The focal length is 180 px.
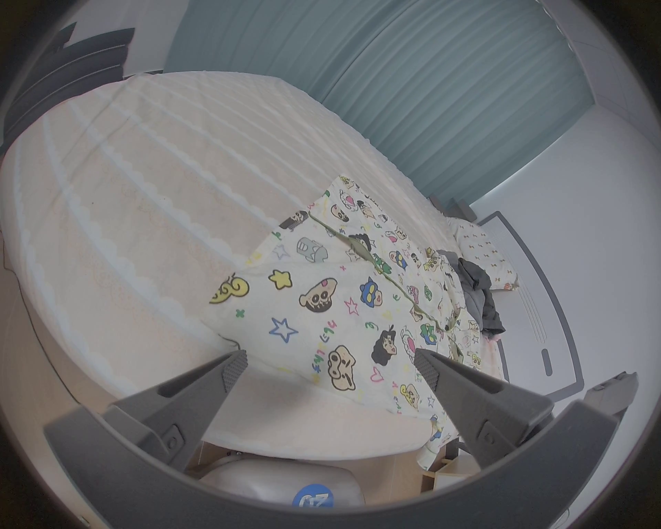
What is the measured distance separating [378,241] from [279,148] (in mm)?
292

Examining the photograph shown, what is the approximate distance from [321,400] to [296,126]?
2.096 feet

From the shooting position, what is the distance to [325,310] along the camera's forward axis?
0.197 meters

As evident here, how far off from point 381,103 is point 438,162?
0.708 metres

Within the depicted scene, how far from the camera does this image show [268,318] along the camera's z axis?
15.5 cm

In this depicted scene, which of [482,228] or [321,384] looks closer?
[321,384]

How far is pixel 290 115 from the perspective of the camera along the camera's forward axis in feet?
1.584

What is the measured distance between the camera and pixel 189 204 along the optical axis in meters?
0.165

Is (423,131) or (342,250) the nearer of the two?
(342,250)

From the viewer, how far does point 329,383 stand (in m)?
0.161

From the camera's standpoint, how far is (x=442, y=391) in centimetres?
6.0

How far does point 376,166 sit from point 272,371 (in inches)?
32.22

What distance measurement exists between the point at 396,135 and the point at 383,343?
5.210 feet

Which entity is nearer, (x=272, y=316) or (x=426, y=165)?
(x=272, y=316)

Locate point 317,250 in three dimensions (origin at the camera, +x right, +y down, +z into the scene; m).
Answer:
(-0.016, -0.019, 0.246)

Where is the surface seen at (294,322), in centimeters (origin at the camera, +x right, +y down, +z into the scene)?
(-3.4, 5.7, 16.8)

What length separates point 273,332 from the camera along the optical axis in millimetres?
152

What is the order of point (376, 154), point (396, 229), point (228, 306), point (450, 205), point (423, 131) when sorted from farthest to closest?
point (450, 205) → point (423, 131) → point (376, 154) → point (396, 229) → point (228, 306)

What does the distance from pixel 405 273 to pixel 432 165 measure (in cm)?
152.8

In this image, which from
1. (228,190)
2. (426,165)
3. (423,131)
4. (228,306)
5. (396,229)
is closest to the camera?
(228,306)

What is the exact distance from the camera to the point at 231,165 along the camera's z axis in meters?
0.231

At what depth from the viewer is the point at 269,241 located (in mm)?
207

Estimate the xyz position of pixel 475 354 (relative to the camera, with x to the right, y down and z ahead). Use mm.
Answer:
(438, 269, 402)
